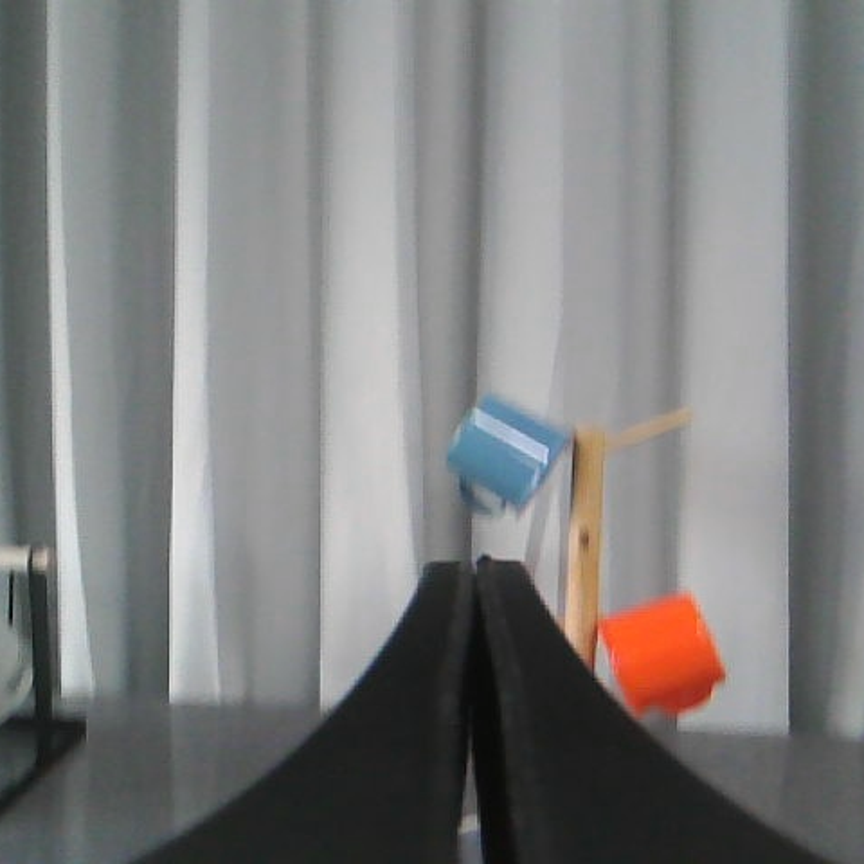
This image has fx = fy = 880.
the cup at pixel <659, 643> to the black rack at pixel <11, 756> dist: 503 mm
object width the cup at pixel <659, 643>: 70 mm
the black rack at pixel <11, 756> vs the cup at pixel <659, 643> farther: the black rack
